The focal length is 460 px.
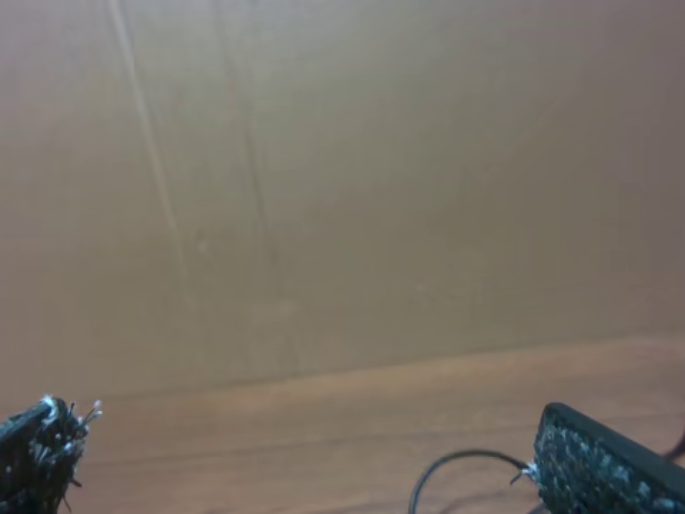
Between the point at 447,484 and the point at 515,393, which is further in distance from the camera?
the point at 515,393

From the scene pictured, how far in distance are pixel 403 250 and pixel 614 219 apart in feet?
0.862

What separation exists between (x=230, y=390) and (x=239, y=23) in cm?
50.8

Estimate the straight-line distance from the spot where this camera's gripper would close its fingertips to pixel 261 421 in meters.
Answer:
0.530

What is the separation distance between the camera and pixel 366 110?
0.590 metres

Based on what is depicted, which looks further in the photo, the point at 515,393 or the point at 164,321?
the point at 164,321

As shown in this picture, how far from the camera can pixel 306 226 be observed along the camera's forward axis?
634 millimetres

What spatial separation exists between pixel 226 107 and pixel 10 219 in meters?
0.385

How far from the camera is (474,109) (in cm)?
57.9

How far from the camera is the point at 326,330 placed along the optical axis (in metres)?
0.667

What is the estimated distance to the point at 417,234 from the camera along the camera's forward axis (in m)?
0.623

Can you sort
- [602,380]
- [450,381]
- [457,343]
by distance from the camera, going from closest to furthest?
[602,380]
[450,381]
[457,343]

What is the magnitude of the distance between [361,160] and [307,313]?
22.7 centimetres

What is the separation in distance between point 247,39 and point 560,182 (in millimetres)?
432

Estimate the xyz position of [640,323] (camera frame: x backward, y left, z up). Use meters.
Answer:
(-0.625, -0.387, -0.086)

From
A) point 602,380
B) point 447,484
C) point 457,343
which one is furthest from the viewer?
point 457,343

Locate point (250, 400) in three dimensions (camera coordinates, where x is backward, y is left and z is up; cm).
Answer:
(-64.4, 13.0, -20.1)

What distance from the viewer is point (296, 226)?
0.635m

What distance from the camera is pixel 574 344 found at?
0.624 m

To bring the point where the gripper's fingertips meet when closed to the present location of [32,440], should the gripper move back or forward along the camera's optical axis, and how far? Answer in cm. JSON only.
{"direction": "back", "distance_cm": 2.0}

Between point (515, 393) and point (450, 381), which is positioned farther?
point (450, 381)

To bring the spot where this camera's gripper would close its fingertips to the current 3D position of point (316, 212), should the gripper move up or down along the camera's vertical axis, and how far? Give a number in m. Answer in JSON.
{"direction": "up", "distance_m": 0.096}

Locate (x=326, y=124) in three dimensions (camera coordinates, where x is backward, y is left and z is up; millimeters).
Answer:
(-598, 22, 171)

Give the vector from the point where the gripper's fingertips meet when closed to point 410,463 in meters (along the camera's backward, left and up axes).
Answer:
(-0.367, -0.073, -0.169)

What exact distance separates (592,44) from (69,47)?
2.176ft

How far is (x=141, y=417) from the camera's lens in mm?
652

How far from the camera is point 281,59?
1.909 feet
